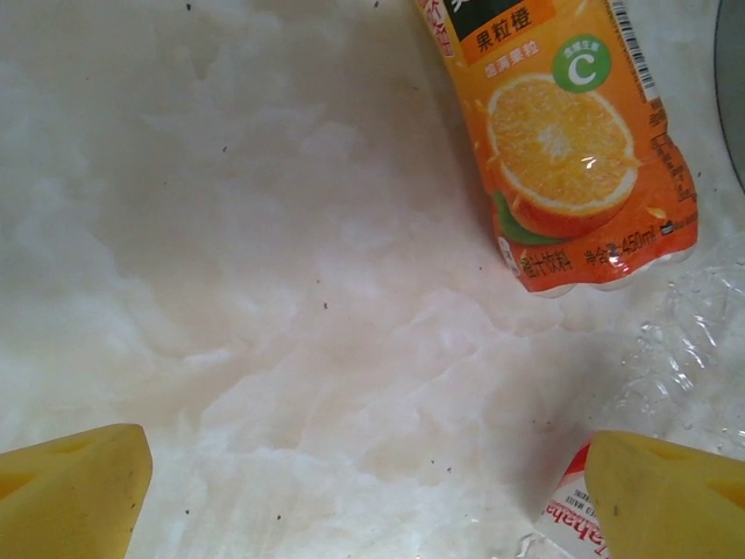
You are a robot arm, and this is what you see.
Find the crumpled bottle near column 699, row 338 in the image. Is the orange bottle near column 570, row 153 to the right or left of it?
left
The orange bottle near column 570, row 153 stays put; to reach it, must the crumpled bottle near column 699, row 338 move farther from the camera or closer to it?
closer
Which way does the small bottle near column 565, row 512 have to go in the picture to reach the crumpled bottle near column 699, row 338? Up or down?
up
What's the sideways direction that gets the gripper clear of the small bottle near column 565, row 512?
left
